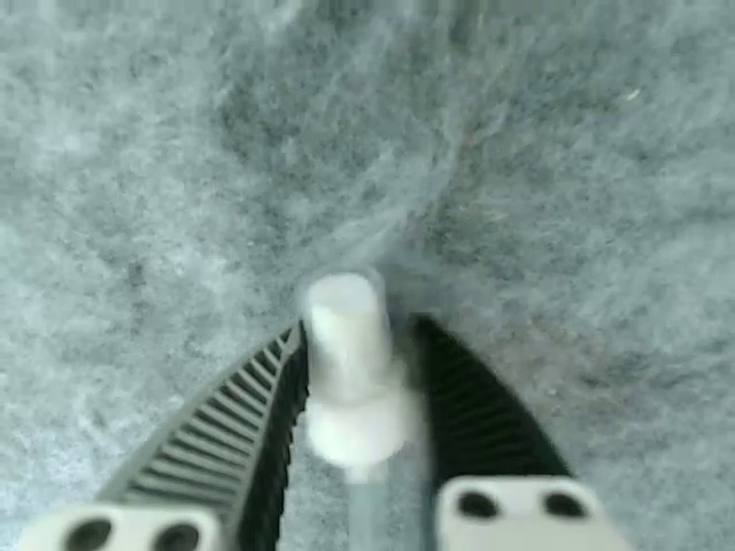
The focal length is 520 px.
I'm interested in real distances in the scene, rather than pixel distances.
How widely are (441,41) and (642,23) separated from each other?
35mm

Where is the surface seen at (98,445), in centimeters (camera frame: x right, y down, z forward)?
(-7.1, 4.4, 13.8)

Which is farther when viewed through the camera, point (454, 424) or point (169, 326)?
point (169, 326)

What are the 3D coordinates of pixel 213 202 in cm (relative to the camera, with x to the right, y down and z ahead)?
(-3.1, -1.6, 10.6)

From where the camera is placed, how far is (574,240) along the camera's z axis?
0.11m

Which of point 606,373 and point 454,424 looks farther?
point 606,373

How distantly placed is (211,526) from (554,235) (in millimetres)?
84

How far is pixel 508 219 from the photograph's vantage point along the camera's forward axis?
10.8 centimetres

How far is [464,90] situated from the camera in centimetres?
9.6

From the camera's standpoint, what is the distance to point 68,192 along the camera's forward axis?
10.5cm

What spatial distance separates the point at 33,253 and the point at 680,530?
0.622ft

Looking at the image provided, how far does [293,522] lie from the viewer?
15.6 centimetres

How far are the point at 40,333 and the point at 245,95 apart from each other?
0.247ft

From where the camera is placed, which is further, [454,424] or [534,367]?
[534,367]

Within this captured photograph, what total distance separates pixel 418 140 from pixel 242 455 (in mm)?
66

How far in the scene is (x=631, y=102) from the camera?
9.8 cm

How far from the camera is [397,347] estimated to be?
12.0 centimetres

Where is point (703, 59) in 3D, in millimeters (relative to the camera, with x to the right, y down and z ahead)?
(62, -40, 94)

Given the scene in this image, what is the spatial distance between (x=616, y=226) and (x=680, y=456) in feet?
0.24

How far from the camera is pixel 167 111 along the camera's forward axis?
97mm

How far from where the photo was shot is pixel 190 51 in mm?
92
